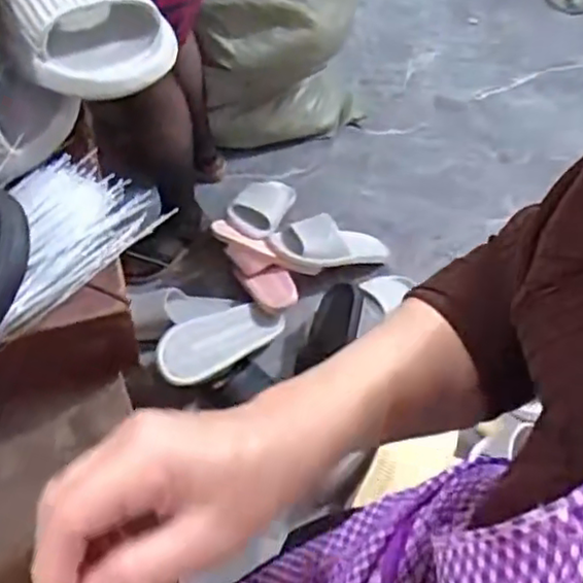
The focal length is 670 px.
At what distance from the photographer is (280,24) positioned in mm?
1391

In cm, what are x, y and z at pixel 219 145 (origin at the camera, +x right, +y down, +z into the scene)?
(-18.7, -38.0, 170.0)

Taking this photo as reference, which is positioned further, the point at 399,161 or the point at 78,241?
the point at 399,161

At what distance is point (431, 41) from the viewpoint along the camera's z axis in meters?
2.186

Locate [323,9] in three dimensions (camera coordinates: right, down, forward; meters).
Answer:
(0.072, -0.625, 1.416)

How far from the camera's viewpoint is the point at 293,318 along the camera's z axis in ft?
4.675

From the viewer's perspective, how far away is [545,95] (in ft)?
6.526

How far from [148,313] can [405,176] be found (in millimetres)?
784

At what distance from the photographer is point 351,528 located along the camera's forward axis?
52.5 centimetres

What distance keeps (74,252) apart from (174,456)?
6.10 inches

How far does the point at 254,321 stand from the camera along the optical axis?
132.0 cm

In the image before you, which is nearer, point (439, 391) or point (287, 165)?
point (439, 391)

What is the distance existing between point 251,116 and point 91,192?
4.330 ft

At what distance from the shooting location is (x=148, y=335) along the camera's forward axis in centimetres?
132.4

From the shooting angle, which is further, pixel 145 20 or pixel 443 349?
pixel 145 20

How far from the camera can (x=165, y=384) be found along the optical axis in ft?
3.921

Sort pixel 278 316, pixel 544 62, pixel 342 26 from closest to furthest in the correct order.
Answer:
pixel 278 316 < pixel 342 26 < pixel 544 62

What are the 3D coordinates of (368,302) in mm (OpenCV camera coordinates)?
(155, 17, 1396)

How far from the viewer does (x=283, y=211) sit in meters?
1.600

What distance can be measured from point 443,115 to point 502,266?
1.624 meters

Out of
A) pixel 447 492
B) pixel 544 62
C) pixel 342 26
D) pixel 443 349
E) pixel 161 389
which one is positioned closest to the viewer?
pixel 443 349

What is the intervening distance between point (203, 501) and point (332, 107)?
1.604 metres

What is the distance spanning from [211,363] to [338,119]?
0.858 m
